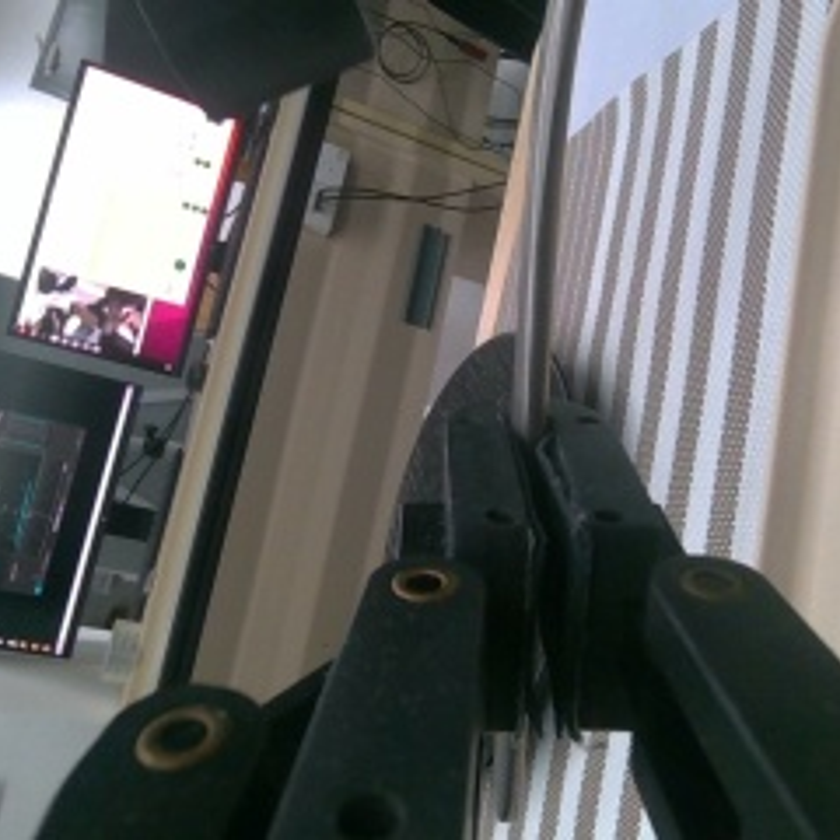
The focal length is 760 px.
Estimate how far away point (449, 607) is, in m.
0.068
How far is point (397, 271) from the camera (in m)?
1.491
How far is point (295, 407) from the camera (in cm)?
139.6
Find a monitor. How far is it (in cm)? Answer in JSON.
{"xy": [145, 159], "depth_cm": 161.9}
